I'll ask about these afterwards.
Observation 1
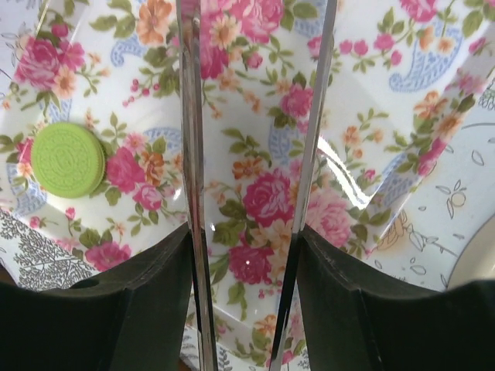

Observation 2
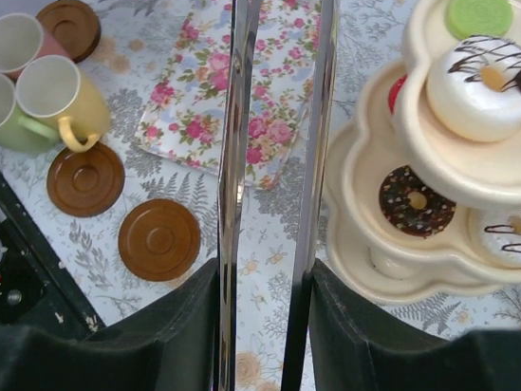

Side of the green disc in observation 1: left.
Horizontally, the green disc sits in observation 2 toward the right.
